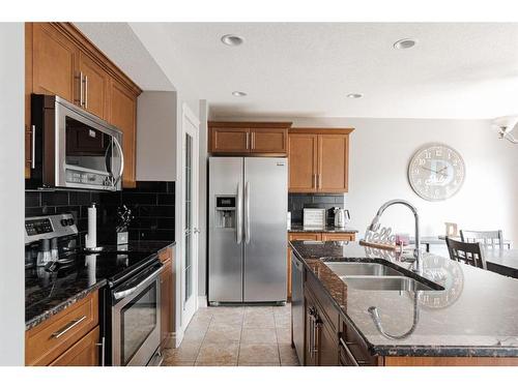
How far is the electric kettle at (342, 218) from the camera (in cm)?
456.6
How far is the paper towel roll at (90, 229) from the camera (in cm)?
244.7
